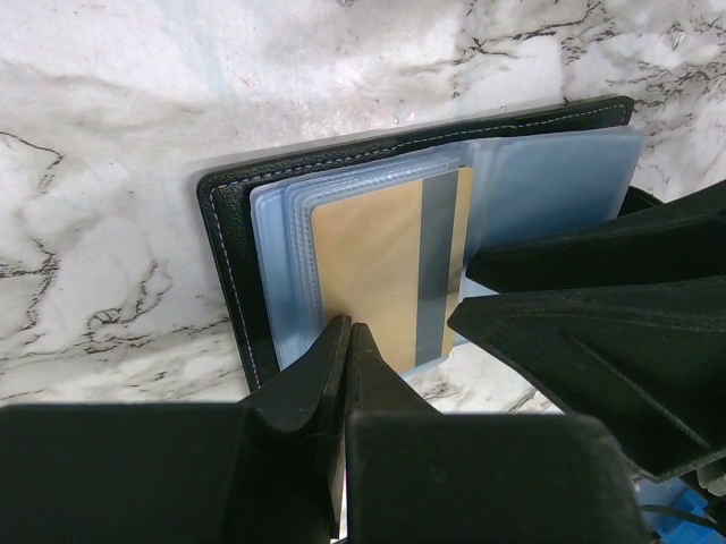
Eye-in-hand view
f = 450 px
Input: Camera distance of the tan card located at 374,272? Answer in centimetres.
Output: 14.6cm
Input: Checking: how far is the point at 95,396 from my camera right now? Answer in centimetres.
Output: 14.0cm
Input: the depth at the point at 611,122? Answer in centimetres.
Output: 16.8cm
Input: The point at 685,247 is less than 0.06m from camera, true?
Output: No
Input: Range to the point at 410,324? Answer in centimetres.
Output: 16.7cm
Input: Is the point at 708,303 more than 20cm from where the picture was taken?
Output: No
